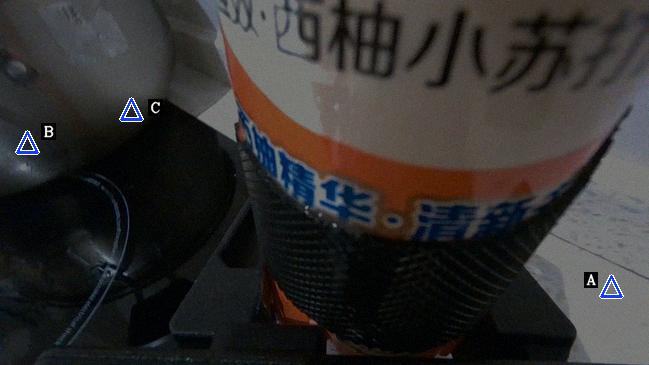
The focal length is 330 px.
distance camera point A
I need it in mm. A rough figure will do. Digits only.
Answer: 146
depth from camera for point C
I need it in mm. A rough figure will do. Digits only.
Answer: 231
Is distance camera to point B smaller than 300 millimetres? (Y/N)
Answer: Y
